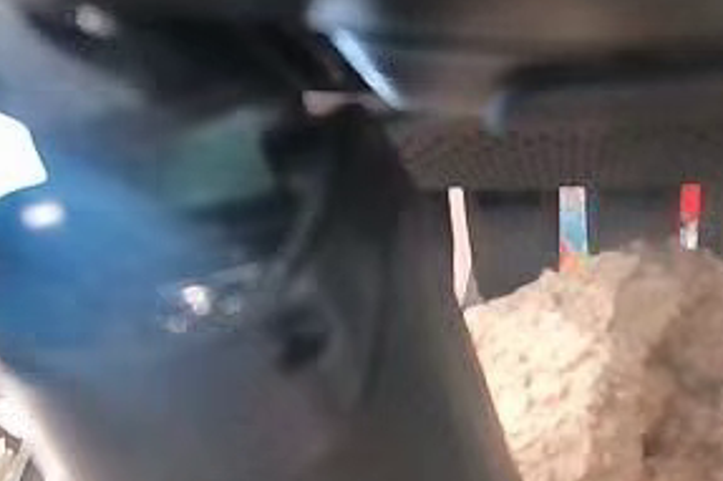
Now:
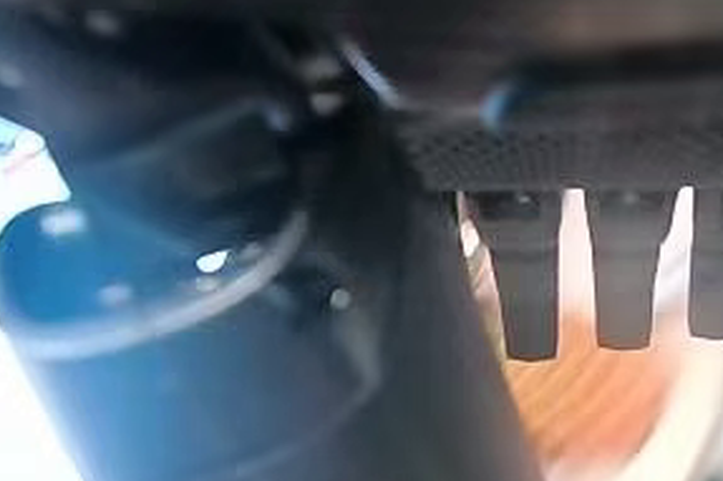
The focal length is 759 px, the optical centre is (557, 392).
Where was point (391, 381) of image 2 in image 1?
on the gripper
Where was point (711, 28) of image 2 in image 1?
on the gripper
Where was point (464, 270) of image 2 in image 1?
on the gripper
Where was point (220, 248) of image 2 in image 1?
moved
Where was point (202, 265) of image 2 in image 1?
moved
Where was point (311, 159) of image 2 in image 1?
on the gripper
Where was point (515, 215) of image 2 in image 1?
on the gripper
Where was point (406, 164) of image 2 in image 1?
on the gripper
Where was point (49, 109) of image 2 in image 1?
on the gripper
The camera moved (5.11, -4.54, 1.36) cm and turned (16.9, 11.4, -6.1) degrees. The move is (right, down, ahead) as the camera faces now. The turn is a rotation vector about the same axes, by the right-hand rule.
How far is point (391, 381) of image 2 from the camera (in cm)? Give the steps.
In image 1: it moves with the camera, so can't triangulate
Depth by eye ≈ 6.5 cm
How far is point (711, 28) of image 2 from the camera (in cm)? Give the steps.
In image 1: it moves with the camera, so can't triangulate
Depth by eye ≈ 5.2 cm
